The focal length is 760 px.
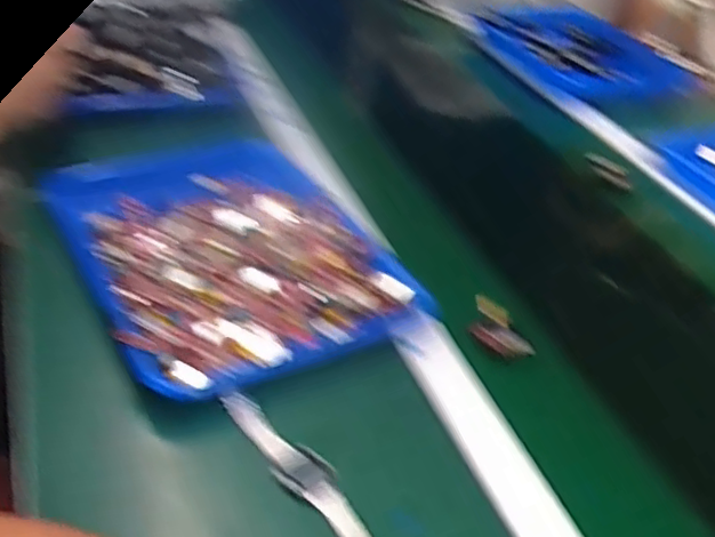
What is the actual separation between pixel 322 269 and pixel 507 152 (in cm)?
84.9

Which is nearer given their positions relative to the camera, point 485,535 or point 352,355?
point 485,535

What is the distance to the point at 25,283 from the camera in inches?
22.39

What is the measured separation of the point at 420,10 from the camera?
1.333 meters

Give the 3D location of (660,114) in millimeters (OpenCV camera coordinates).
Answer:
(492, -249, 1233)

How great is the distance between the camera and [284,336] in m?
0.611

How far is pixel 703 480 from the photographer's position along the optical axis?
66.2 cm

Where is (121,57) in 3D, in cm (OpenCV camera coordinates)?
(-29.1, -26.0, 93.9)

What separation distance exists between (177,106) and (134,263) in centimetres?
32.4

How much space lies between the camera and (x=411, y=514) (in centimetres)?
51.3

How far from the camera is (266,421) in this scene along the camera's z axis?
55.4 centimetres

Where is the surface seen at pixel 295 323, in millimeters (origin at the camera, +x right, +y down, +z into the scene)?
(-51, 45, 623)

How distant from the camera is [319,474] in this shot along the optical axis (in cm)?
52.2

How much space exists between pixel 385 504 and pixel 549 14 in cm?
103.5

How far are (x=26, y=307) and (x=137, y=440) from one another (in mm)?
127

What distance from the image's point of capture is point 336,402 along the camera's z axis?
54.9cm

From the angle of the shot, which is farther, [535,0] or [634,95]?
[535,0]

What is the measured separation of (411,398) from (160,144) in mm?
454

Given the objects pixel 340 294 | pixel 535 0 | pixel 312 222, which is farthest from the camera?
pixel 535 0

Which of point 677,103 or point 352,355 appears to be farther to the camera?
point 677,103

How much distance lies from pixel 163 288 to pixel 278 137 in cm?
36.1

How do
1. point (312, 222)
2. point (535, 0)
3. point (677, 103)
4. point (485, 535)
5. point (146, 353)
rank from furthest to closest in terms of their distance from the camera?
point (535, 0)
point (677, 103)
point (312, 222)
point (146, 353)
point (485, 535)

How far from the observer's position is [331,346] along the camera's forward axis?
0.603 metres
